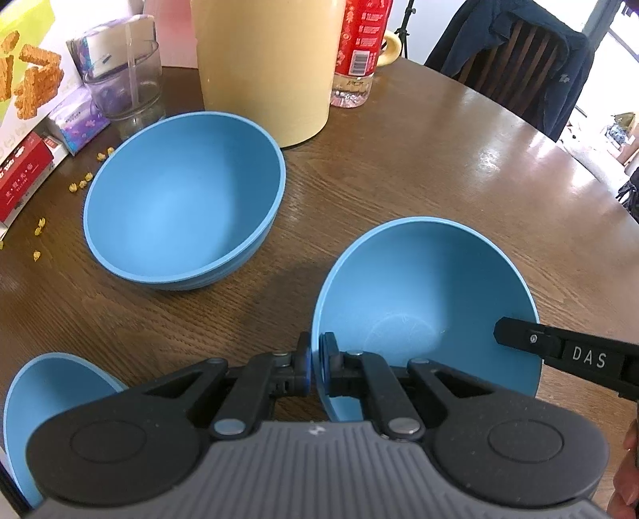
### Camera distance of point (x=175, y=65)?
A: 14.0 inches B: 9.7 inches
A

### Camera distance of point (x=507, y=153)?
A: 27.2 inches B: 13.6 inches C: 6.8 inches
B

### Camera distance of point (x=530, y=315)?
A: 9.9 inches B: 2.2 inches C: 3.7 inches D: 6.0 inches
D

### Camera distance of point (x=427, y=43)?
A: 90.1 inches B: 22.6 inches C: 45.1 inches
C

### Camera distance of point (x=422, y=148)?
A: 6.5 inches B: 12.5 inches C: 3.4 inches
B

